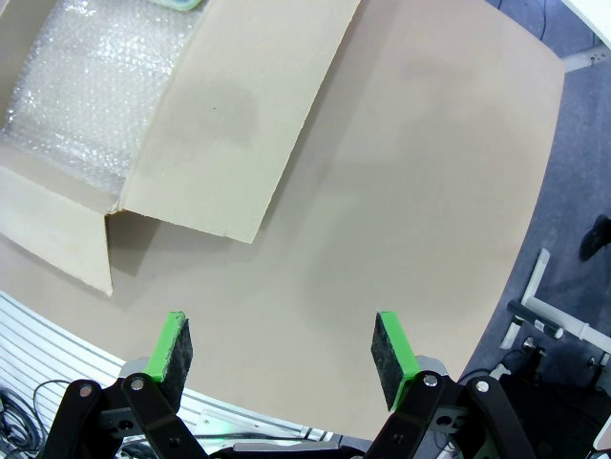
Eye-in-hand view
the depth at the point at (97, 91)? The point at (97, 91) sits about 0.31 metres away.
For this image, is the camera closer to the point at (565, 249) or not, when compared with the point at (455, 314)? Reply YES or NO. NO.
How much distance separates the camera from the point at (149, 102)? I'd estimate 0.32 metres.
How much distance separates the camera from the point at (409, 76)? 0.34 metres.
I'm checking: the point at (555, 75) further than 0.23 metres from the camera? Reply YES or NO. YES.
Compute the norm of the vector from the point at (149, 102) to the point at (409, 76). They're about 0.28 metres apart.
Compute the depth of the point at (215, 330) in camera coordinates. Approximately 0.37 metres.
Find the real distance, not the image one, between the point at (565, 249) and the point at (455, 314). That's roughly 1.34 metres.
